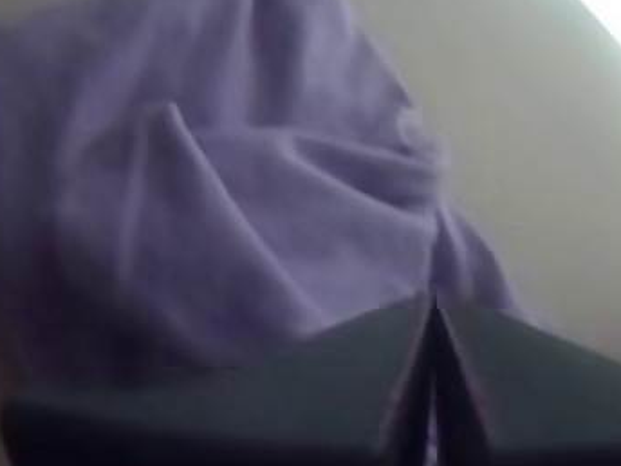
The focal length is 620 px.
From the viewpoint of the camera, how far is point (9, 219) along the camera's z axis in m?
0.197

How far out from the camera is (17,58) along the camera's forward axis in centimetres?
23.1

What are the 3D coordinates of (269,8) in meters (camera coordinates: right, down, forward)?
(-0.020, -0.098, 0.263)

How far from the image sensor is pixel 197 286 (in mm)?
160

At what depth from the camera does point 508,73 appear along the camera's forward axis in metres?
0.355

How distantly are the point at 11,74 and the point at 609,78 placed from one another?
378 millimetres

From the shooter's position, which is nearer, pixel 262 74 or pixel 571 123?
pixel 262 74

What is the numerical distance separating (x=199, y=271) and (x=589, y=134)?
0.293m

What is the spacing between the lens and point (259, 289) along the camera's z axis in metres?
0.161

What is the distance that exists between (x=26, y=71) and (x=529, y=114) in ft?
0.896

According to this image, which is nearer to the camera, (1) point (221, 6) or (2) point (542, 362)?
(2) point (542, 362)

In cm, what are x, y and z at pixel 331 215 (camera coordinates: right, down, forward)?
(0.6, -0.5, 19.4)

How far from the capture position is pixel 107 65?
0.225m

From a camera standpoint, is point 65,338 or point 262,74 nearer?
point 65,338

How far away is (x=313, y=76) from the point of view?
10.02 inches

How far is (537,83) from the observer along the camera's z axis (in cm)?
36.0

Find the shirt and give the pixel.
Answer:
(168,167)
